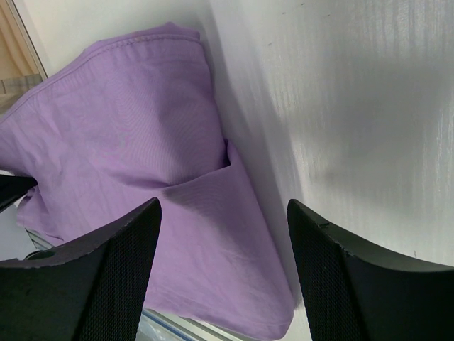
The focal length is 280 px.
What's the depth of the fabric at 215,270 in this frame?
It's about 19.0 cm away.
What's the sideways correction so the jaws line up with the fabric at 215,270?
My estimate is 0.6 cm to the left.
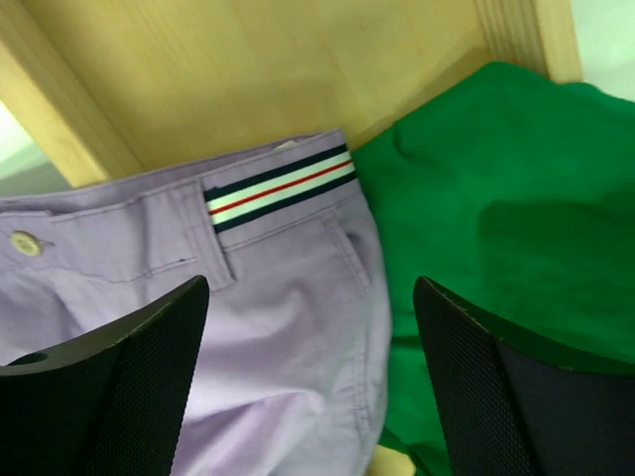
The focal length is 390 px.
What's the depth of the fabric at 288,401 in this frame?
It's about 19.4 cm away.
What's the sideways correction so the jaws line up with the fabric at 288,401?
My estimate is 1.2 cm to the left.
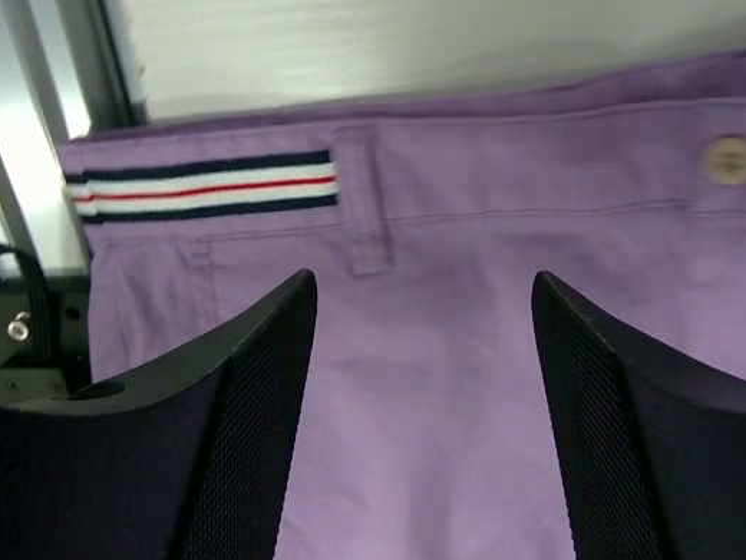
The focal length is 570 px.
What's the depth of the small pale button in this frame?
It's about 16.4 cm away.
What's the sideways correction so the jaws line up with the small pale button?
My estimate is 9.2 cm to the right.
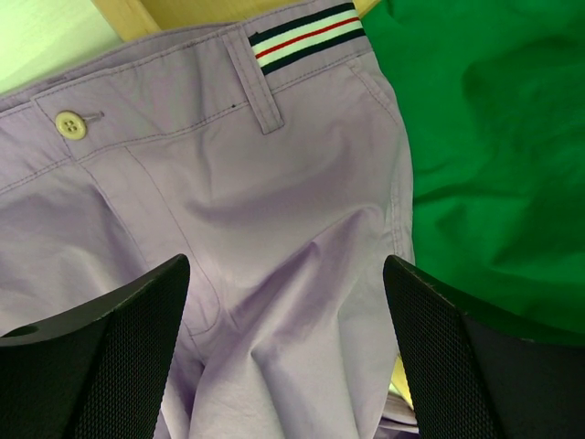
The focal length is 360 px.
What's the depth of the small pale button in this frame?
It's about 18.5 cm away.
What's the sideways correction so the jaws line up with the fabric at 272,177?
My estimate is 0.7 cm to the left.
